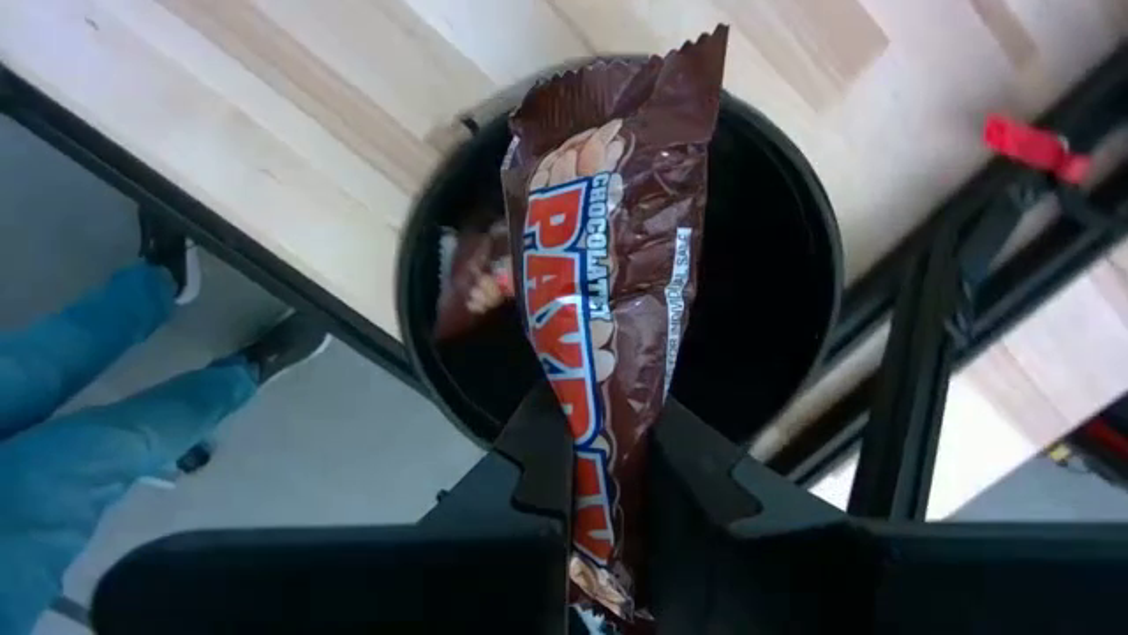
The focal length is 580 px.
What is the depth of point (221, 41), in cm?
25.8
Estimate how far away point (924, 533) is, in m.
0.036
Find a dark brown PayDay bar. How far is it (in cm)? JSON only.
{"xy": [612, 124], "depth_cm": 8.6}
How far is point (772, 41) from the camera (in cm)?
26.3
